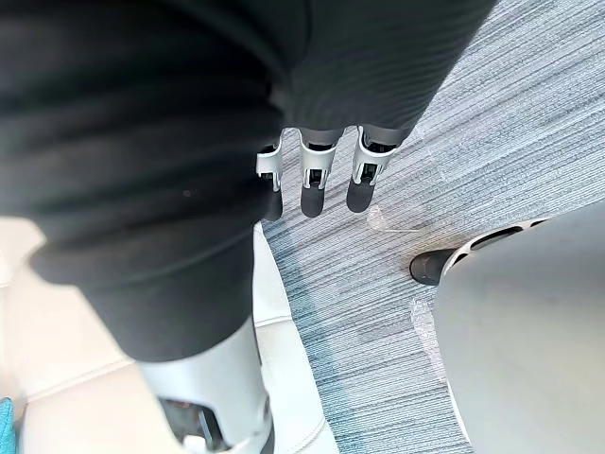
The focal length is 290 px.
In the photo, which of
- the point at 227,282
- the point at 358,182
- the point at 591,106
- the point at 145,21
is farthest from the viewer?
the point at 591,106

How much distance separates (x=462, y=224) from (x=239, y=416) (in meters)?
0.57

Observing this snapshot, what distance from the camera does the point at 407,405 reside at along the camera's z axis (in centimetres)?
54.5

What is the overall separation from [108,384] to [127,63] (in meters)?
0.36

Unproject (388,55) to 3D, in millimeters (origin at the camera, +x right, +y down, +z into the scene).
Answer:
(21, -42, 65)

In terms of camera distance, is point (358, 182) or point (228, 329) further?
point (358, 182)

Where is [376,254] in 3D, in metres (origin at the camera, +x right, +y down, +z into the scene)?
(0.167, 0.034, 0.590)

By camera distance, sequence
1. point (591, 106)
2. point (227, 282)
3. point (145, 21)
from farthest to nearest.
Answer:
point (591, 106) > point (227, 282) > point (145, 21)

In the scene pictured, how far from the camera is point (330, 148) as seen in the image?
0.14 metres

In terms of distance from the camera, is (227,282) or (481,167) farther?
(481,167)

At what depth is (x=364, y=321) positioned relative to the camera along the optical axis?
23.14 inches

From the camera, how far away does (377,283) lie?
0.58 m

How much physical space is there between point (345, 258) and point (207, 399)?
0.56 meters

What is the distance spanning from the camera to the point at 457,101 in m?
0.55

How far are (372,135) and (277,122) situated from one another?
6.2 cm

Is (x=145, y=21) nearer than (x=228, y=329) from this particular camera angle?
Yes

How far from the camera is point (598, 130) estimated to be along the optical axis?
1.526 ft

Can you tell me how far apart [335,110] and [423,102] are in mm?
28

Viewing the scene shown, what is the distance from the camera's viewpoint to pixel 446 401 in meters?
0.52

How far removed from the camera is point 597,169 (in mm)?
462

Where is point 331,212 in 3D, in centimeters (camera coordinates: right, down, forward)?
(7.8, -5.9, 63.6)

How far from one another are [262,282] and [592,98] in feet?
2.17

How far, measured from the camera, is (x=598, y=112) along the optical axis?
0.47 meters
